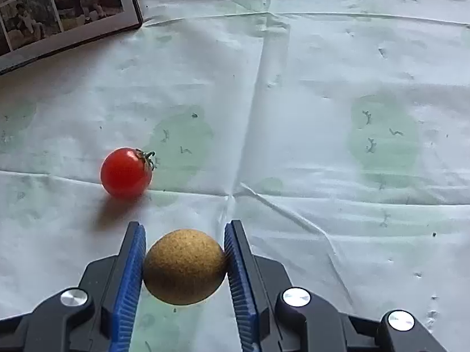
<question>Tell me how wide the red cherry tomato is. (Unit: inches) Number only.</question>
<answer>1.1</answer>
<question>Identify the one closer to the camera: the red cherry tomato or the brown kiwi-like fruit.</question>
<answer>brown kiwi-like fruit</answer>
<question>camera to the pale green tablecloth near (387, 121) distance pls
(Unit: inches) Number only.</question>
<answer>7.1</answer>
